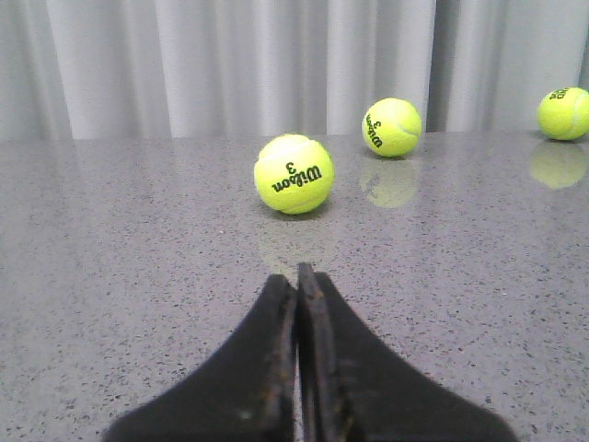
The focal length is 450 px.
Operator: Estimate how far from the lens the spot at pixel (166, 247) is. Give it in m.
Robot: 0.346
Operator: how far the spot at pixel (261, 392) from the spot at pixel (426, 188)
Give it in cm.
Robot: 40.1
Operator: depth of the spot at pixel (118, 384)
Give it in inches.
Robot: 8.5
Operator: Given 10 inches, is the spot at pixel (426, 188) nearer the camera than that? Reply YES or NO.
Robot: NO
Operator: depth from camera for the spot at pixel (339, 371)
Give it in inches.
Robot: 2.9
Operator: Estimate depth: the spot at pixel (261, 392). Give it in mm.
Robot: 66
